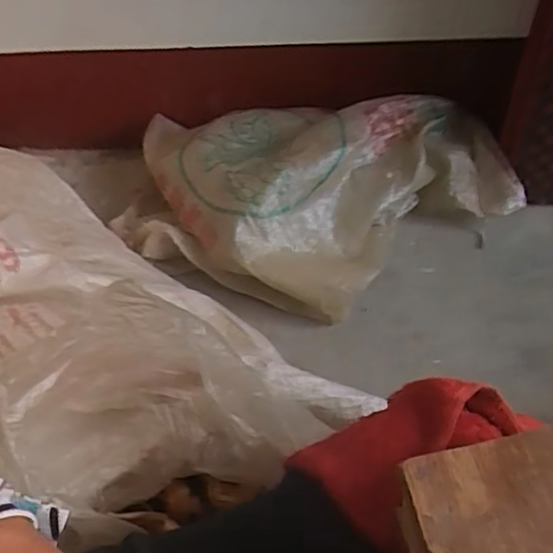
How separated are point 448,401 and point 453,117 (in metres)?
0.68

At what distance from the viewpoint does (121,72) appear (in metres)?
1.07

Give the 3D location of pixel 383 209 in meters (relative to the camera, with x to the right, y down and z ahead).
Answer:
(0.163, -0.103, 0.891)

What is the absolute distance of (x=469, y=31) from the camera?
2.963 ft

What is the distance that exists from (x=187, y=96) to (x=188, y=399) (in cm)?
74.9

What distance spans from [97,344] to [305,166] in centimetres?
47.8

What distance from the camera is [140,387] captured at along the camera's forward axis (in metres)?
0.54

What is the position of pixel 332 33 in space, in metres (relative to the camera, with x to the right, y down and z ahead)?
(0.090, -0.391, 0.935)

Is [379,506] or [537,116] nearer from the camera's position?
[379,506]

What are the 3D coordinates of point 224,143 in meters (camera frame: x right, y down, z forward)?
(-0.084, -0.215, 0.939)

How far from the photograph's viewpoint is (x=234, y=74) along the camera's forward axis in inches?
43.21

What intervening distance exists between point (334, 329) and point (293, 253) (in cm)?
12.8

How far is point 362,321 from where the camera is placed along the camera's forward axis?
85.6 centimetres

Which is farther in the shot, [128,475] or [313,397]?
[313,397]

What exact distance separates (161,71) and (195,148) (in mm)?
239

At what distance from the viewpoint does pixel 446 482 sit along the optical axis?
0.29 m

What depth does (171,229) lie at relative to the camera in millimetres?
881

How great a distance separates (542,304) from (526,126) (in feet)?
0.88

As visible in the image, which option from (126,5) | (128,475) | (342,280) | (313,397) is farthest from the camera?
(126,5)

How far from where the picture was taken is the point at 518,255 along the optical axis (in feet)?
2.96

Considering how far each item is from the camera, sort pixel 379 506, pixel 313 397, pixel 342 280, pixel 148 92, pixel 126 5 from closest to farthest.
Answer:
pixel 379 506 < pixel 313 397 < pixel 342 280 < pixel 126 5 < pixel 148 92

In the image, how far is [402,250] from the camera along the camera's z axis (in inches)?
36.21
